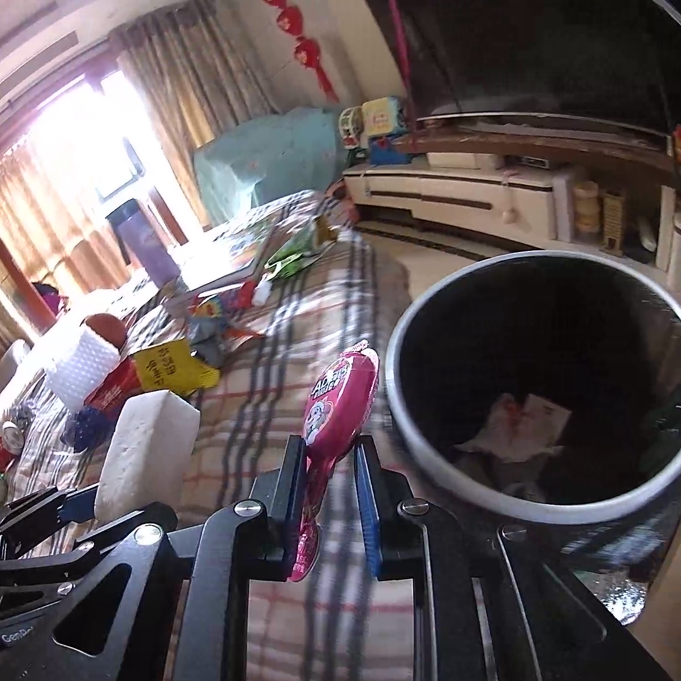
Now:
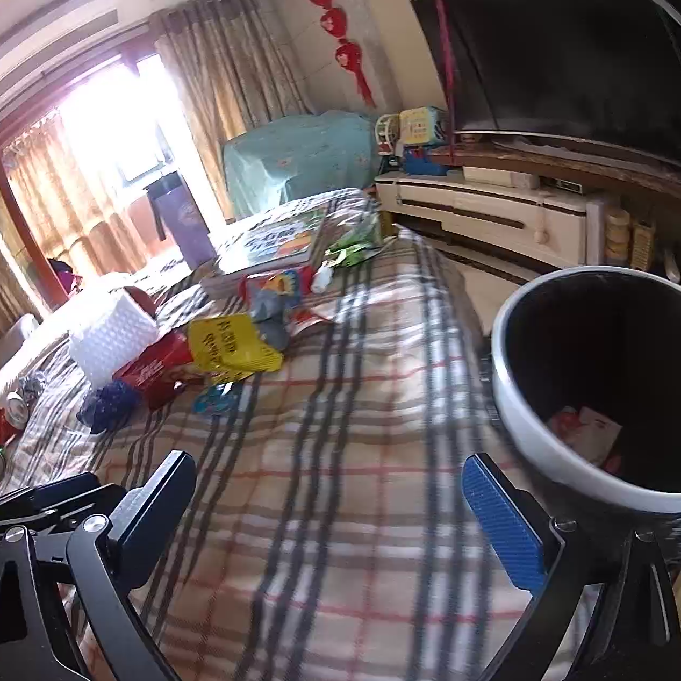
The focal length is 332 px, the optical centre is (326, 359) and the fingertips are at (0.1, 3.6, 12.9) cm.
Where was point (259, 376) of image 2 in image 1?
[201, 391]
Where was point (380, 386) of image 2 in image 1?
[298, 394]
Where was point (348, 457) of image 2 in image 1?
[263, 461]
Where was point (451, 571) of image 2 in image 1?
[338, 563]
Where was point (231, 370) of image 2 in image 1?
[175, 389]
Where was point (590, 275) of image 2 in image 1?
[518, 262]
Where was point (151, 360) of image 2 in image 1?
[111, 386]
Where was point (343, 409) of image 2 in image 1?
[265, 417]
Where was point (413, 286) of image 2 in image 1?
[338, 292]
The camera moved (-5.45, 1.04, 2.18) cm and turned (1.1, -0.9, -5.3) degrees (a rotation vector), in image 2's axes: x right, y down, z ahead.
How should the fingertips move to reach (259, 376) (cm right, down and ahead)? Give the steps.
In image 1: (201, 391)
Lens distortion: too large to triangulate
Depth: about 25.4 cm
Right of the camera = (x - centre x) * depth / focal length = (259 - 326) * 25.4 / 332 = -5.1 cm
Down from the camera = (y - centre y) * depth / focal length = (376 - 359) * 25.4 / 332 = 1.3 cm
From the fingertips = (right, down, depth) - fingertips = (-5.1, 1.3, 25.4) - (0.1, 3.6, 12.9) = (-5.2, -2.3, 12.5) cm
Is that point where the fingertips would close? no
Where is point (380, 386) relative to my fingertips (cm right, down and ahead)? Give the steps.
In image 1: (298, 394)
Lens distortion: small
Corrected for the turn = (298, 394) rotated by (-1.1, 0.9, 5.3) degrees = (300, 398)
Disparity in x = 300 - 380 = -80 px
Pixels from centre = 300 - 326 = -26 px
Depth = (focal length * move right - pixels from centre * move ahead) / disparity = (332 * (-5.45) - (-26) * 2.18) / (-80) = (-1809.4 - (-56.68)) / (-80) = -1752.72 / (-80) = 21.9 cm
Right of the camera = (x - centre x) * depth / focal length = (380 - 326) * 21.9 / 332 = 3.6 cm
Down from the camera = (y - centre y) * depth / focal length = (386 - 359) * 21.9 / 332 = 1.8 cm
From the fingertips = (right, down, depth) - fingertips = (3.6, 1.8, 21.9) - (0.1, 3.6, 12.9) = (3.5, -1.8, 9.0) cm
Is that point where the fingertips would close? no
